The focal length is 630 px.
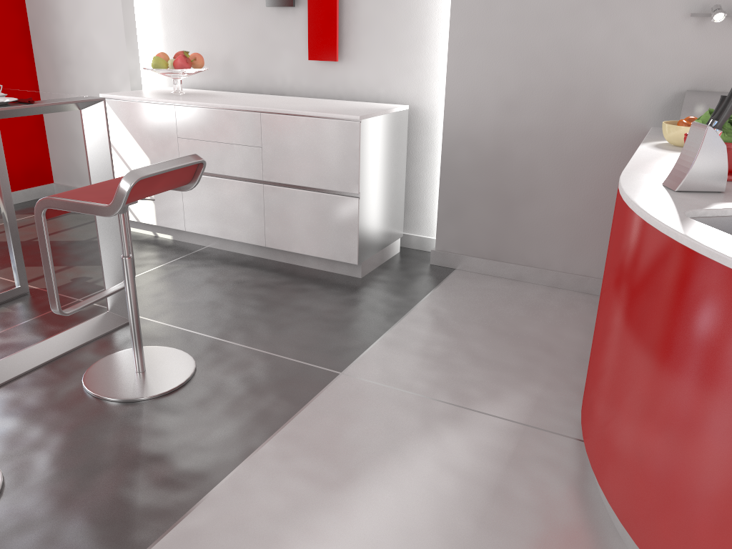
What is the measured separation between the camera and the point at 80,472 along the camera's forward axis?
193cm

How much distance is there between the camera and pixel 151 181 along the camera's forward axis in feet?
6.84

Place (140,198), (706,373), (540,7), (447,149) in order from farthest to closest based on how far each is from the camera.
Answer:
(447,149) → (540,7) → (140,198) → (706,373)

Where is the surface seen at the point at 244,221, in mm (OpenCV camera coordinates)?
(-704, -309, 3683)

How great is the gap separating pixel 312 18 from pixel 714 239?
3021 millimetres

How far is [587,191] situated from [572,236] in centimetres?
25

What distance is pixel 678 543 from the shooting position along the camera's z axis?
1422 mm

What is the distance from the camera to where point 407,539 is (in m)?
1.70

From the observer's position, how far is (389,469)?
198 cm

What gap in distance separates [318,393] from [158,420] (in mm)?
574

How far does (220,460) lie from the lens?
200 cm

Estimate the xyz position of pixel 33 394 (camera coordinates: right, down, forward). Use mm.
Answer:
(-1223, 443, 2330)

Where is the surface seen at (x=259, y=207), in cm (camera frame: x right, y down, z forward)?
(-61, -38, 361)

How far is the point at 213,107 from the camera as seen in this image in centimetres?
355

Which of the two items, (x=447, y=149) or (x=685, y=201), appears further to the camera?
(x=447, y=149)

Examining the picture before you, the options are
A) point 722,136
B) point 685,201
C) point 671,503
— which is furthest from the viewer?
point 722,136

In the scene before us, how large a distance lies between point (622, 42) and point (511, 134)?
0.66m

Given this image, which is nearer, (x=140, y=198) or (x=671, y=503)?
(x=671, y=503)

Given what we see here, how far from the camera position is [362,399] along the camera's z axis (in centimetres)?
235

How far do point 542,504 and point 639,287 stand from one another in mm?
719

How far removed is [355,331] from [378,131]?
1130mm

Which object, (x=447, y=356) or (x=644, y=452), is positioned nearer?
(x=644, y=452)

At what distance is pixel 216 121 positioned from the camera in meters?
3.55
